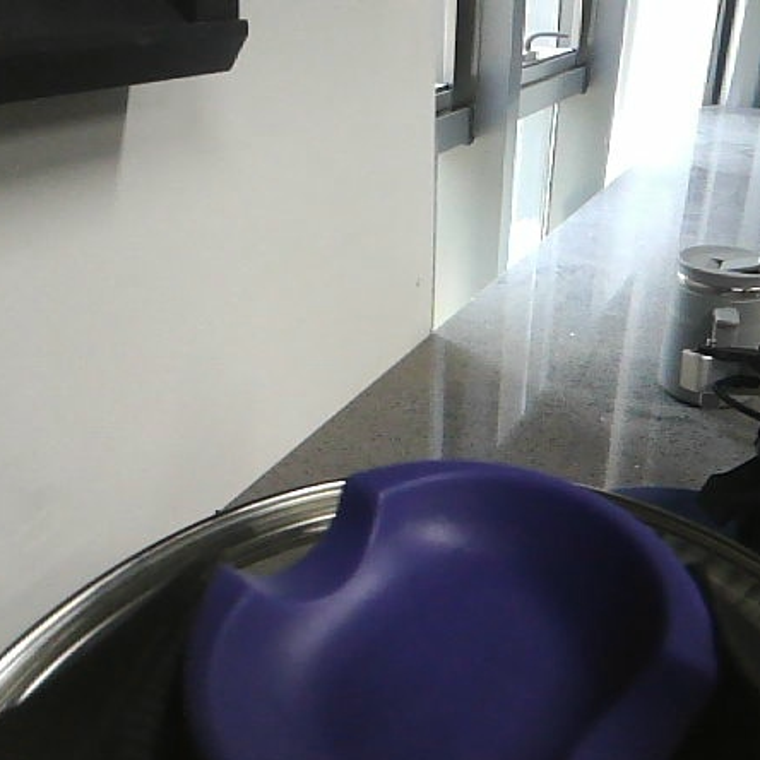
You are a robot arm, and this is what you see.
1. how far to the blue saddle-shaped lid knob at pixel (x=486, y=651) from the fingertips
Report lengths in metres.
0.020 metres
